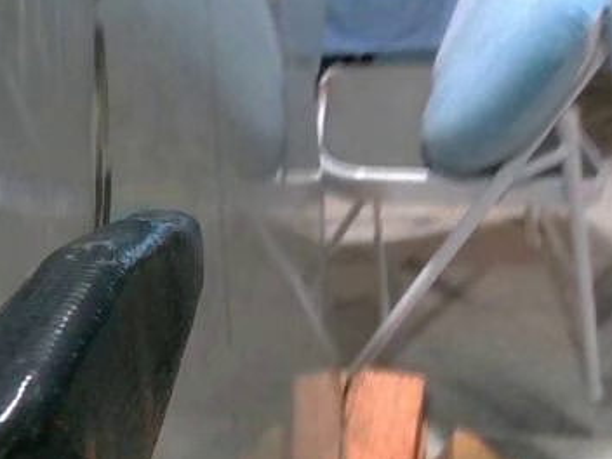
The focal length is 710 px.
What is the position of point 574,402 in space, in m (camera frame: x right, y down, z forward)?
(0.415, 0.268, 1.061)

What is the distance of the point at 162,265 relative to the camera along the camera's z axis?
0.085 metres

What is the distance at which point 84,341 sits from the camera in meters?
0.067

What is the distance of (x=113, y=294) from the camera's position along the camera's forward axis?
74 millimetres

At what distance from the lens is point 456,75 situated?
0.866 meters

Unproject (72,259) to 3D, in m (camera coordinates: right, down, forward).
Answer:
(-0.025, 0.003, 0.078)

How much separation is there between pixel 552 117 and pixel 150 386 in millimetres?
773

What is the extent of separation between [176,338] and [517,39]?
75.1 cm

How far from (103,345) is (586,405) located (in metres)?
1.113

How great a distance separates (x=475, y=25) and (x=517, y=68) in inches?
7.02

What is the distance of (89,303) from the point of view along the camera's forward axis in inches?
2.80

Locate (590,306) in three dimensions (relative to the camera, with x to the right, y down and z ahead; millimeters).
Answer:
(396, 108, 951)

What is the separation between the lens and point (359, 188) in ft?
2.915

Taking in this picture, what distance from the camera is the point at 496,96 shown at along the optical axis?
76.9 cm

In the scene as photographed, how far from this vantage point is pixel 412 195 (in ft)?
2.897

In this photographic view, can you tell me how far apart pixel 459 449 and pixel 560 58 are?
518mm

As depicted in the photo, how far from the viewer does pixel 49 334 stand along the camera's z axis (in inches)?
2.63
